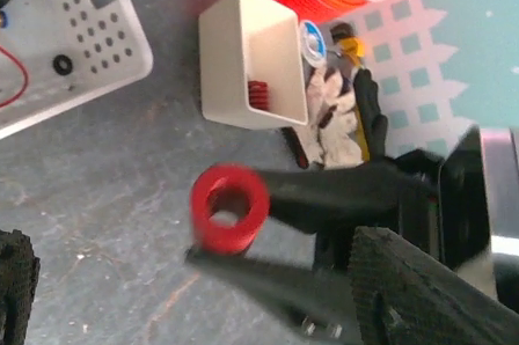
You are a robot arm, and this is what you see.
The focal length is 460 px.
Q1. I want to know the distance between the gripper fingertips and the red spring at <228, 188>. Measure in cm.
A1. Straight-line range from the fingertips to the red spring at <228, 188>: 9 centimetres.

Q2. The white tray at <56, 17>: left or right of the hand?
A2. Relative to my fingers, the white tray is on my left.

Q3. How far in front of the tool tip does the white tray sit along the tool axis, ignoring sideways offset? Measure in cm.
A3. The approach depth from the fingertips to the white tray is about 33 centimetres.

